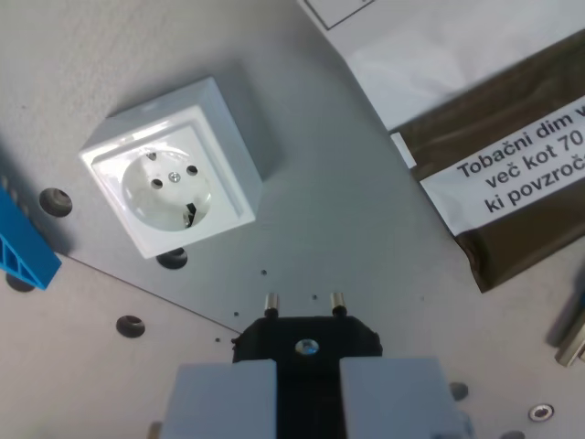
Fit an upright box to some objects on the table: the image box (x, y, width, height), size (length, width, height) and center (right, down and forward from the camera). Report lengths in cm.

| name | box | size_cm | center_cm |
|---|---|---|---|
| white power socket | [80, 78, 182, 180] | [6.0, 6.0, 4.9] | [-5.4, -2.6, 27.3] |

